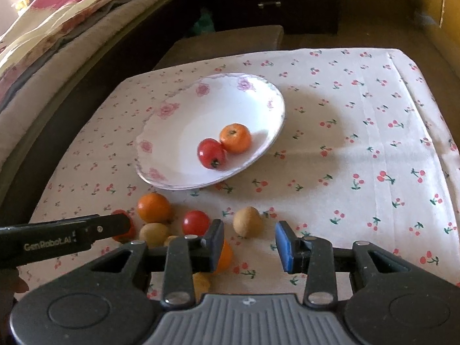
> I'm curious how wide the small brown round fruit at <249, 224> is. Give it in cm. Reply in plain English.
The real-world width of the small brown round fruit at <249, 224> is close to 2.5 cm.
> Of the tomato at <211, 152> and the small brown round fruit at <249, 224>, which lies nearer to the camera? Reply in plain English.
Between the tomato at <211, 152> and the small brown round fruit at <249, 224>, the one that comes first in depth is the small brown round fruit.
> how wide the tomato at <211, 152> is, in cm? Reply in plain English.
A gripper closing on the tomato at <211, 152> needs an opening of about 2.8 cm.
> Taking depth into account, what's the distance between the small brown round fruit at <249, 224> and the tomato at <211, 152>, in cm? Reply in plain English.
A string stretched from the small brown round fruit at <249, 224> to the tomato at <211, 152> would measure 8.4 cm.
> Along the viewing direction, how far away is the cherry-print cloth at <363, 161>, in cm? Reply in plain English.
Relative to the camera, the cherry-print cloth at <363, 161> sits at a depth of 22.9 cm.
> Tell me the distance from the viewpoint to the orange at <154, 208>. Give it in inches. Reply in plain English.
The estimated depth of the orange at <154, 208> from the camera is 8.8 in.
